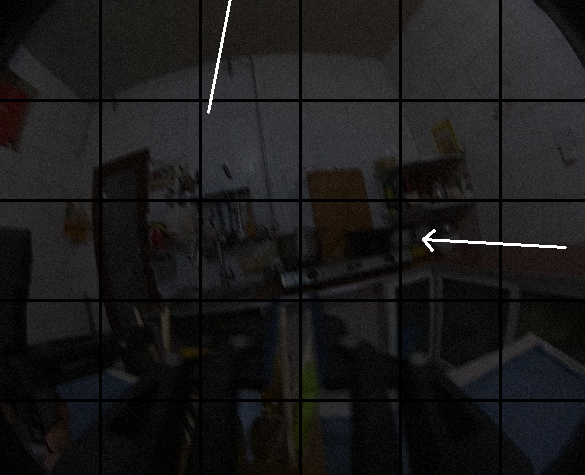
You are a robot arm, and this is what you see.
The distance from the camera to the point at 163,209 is one hundred forty-four centimetres.
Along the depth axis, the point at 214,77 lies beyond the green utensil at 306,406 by one hundred thirty-eight centimetres.
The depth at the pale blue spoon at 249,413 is fourteen centimetres.
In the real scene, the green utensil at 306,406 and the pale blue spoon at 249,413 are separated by six centimetres, point to point.
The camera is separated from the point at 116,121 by one hundred forty centimetres.
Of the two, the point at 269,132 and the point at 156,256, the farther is the point at 269,132.
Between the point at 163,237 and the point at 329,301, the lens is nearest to the point at 329,301.
